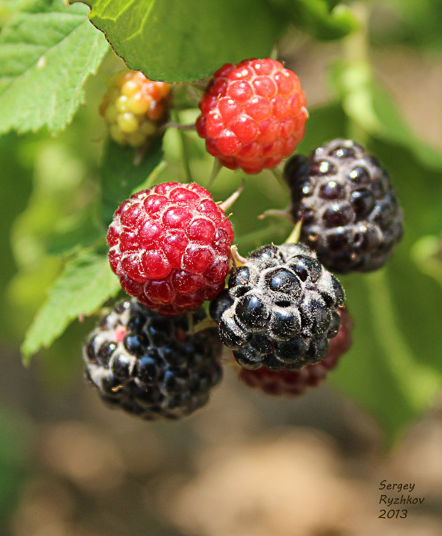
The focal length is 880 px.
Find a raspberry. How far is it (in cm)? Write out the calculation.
Pixel: (151, 362)
Opposite edges: (84, 344), (219, 379)
Size in the image = √((219 − 84)² + (379 − 344)²) = 139 px
Actual size ≈ 1.5 cm
Distance from the camera = focal length × actual size ÷ size in the image = 880 × 1.5 ÷ 139 = 9.5 cm
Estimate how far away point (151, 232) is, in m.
0.086
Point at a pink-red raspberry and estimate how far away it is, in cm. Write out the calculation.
Pixel: (170, 246)
Opposite edges: (163, 183), (179, 312)
Size in the image = √((179 − 163)² + (312 − 183)²) = 130 px
Actual size ≈ 1.3 cm
Distance from the camera = focal length × actual size ÷ size in the image = 880 × 1.3 ÷ 130 = 8.8 cm
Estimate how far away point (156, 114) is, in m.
0.098
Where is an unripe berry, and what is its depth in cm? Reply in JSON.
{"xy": [134, 108], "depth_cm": 9.7}
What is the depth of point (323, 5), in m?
0.108
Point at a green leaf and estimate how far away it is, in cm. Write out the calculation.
Pixel: (71, 299)
Opposite edges: (23, 354), (107, 259)
Size in the image = √((107 − 23)² + (354 − 259)²) = 127 px
Actual size ≈ 1.5 cm
Distance from the camera = focal length × actual size ÷ size in the image = 880 × 1.5 ÷ 127 = 10.4 cm
